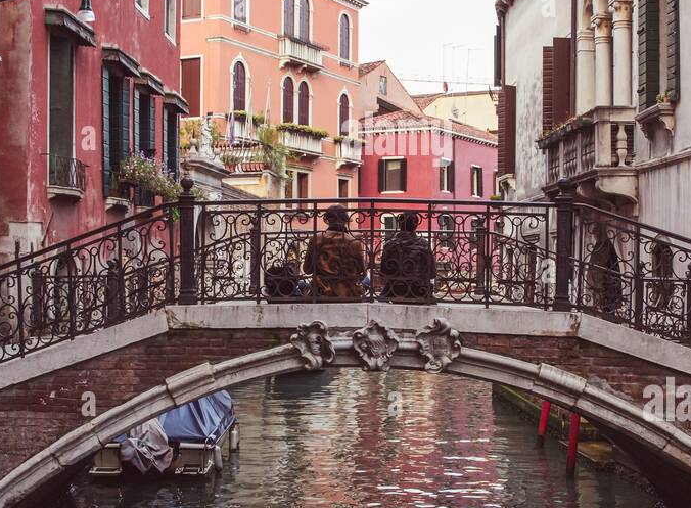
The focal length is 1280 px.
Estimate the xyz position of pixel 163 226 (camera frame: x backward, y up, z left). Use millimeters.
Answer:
(-10499, 227, 1480)

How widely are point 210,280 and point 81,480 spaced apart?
22.5 ft

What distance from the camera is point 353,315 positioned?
10248 mm

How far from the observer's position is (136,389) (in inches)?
403

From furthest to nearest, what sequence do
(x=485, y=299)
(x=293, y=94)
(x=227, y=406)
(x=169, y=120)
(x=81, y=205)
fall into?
(x=293, y=94)
(x=169, y=120)
(x=227, y=406)
(x=81, y=205)
(x=485, y=299)

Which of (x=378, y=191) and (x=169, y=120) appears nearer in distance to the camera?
(x=169, y=120)

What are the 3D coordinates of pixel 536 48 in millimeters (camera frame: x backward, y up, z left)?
(-23663, 3827, -3552)

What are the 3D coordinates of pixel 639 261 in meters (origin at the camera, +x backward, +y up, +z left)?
(-9.77, -0.06, -2.25)

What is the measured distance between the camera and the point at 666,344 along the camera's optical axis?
32.0 feet

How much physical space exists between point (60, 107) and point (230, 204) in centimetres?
563

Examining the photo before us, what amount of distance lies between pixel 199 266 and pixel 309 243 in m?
0.90

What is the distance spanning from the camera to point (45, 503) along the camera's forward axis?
13.6 metres

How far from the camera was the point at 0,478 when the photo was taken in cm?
1020

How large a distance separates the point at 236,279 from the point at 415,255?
1.72 m

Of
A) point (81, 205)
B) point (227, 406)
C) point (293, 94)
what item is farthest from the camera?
point (293, 94)

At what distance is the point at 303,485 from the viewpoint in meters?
16.9

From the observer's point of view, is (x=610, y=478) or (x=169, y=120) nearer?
(x=610, y=478)

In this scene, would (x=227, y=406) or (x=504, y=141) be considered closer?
(x=227, y=406)

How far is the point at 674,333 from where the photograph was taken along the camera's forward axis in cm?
987

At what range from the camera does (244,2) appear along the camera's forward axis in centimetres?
3495

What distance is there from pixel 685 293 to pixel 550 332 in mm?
1146

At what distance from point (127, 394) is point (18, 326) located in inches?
38.9

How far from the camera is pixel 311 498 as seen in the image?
16115 millimetres
